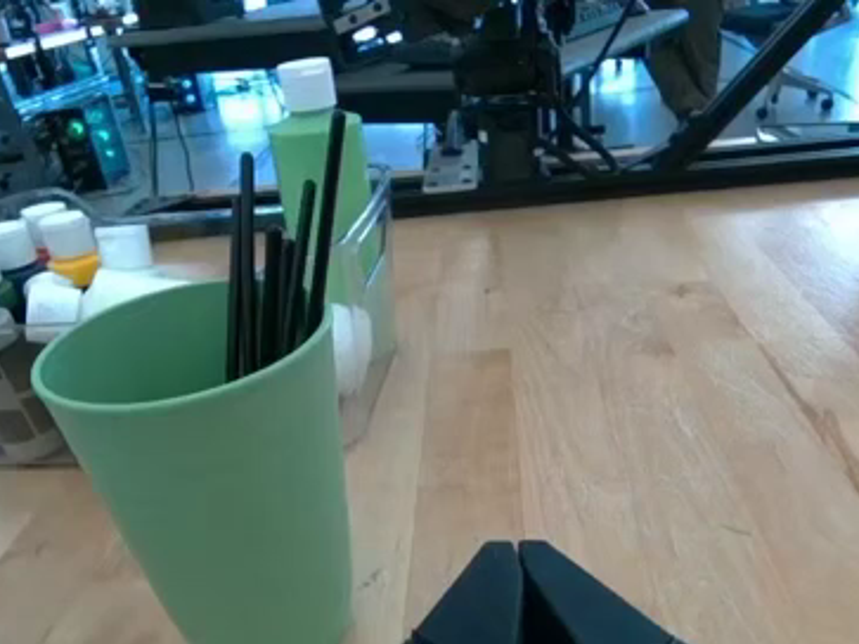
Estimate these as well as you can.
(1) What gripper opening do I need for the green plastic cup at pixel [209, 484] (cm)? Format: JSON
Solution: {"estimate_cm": 7.8}
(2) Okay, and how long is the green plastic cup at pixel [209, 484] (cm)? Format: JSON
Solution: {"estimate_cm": 13.8}
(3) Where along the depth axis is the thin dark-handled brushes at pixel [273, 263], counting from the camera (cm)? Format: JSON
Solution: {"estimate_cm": 24.8}
